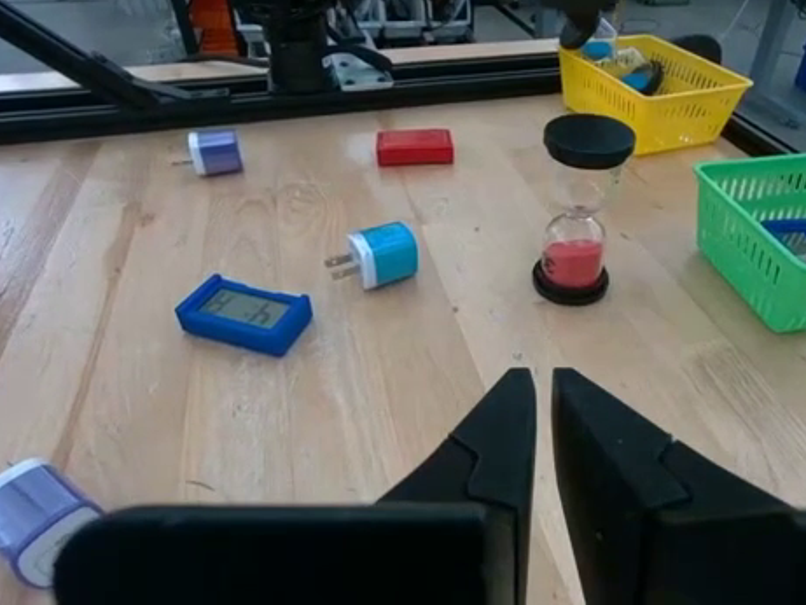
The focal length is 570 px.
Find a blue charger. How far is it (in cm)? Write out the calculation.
Position in the image: (382, 252)
Endpoints: (365, 230), (379, 286)
Size in the image = √((379 - 365)² + (286 - 230)²) = 58 px
Actual size ≈ 3.3 cm
Distance = focal length · actual size / size in the image = 570 · 3.3 / 58 = 32.4 cm
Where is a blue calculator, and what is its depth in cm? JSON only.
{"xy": [242, 313], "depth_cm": 30.1}
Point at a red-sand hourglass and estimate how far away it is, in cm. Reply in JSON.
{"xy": [574, 222], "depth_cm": 30.9}
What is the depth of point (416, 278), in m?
0.35
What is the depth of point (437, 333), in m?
0.31
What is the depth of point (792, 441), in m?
0.26
